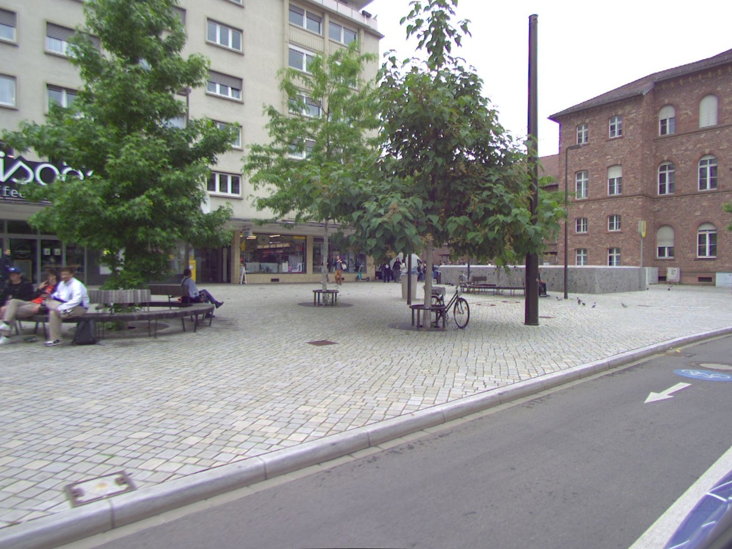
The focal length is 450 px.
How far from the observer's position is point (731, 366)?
7245 mm

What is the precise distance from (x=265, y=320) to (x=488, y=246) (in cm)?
593

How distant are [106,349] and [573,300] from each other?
1899cm

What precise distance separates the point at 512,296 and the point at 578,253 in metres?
23.1

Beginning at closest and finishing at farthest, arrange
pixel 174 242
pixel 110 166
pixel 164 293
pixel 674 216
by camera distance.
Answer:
pixel 110 166, pixel 174 242, pixel 164 293, pixel 674 216

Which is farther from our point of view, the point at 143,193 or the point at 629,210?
the point at 629,210

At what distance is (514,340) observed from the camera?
8960mm

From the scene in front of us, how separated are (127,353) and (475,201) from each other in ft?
23.3

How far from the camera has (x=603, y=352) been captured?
774 cm

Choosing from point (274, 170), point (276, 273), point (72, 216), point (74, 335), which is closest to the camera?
point (74, 335)

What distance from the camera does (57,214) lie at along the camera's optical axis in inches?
358

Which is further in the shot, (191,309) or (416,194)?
(416,194)

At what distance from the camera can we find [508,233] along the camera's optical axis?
931 cm

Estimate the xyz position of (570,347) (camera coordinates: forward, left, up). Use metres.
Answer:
(8.12, -3.61, -1.24)

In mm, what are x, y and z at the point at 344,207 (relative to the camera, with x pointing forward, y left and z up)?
(9881, 472, 1398)

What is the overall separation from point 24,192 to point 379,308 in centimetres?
995

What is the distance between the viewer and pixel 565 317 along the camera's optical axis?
14214 mm

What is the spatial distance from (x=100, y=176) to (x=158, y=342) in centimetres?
378

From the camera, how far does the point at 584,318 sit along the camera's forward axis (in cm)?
1388

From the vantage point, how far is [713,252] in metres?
36.3

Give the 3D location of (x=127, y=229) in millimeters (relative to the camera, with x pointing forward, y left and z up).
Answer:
(9212, 4894, 882)

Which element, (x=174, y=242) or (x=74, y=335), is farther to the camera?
(x=174, y=242)

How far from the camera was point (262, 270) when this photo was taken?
28330mm
